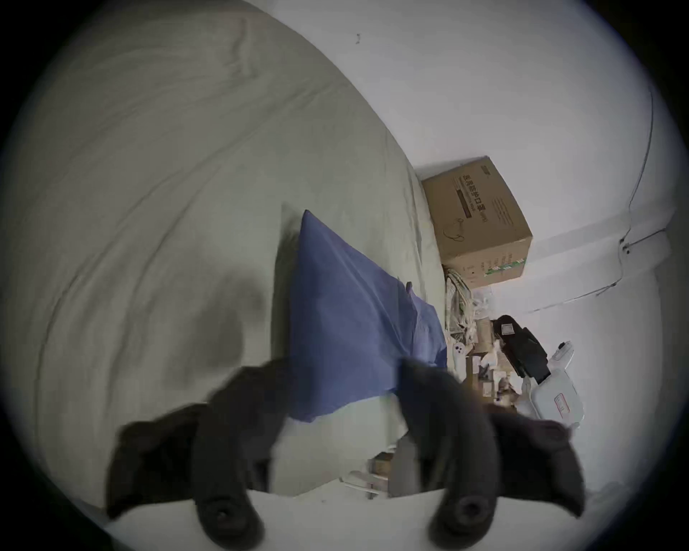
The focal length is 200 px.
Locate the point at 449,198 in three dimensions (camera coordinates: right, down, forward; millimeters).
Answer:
(599, -448, 1015)

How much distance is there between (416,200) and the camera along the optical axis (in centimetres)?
75.9

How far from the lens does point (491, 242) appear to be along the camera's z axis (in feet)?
2.621

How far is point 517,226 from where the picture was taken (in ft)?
2.375

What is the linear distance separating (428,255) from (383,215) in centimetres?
34.5

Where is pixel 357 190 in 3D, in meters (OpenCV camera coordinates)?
(0.023, -0.149, 0.334)

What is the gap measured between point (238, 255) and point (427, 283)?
538 millimetres

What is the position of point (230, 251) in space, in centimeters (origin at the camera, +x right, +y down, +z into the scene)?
(-8.4, -1.8, 13.5)

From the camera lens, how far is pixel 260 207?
16.5 cm

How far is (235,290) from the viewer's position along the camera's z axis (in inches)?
5.22

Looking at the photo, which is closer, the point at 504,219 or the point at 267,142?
the point at 267,142

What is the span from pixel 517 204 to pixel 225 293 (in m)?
1.197

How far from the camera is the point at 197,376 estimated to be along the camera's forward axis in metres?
0.094

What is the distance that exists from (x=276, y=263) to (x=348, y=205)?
0.557 ft

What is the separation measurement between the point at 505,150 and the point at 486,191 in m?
0.370

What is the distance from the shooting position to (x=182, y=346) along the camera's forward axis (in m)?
0.092

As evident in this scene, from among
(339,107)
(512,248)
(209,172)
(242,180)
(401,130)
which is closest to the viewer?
(209,172)

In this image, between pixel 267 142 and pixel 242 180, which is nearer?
pixel 242 180

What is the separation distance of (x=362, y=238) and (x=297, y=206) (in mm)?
126

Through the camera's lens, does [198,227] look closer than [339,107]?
Yes

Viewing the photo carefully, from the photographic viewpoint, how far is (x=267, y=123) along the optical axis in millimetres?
188

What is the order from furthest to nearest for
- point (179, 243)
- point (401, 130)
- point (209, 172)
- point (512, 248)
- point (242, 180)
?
point (401, 130) > point (512, 248) > point (242, 180) > point (209, 172) > point (179, 243)

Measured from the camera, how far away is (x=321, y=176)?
0.254 m
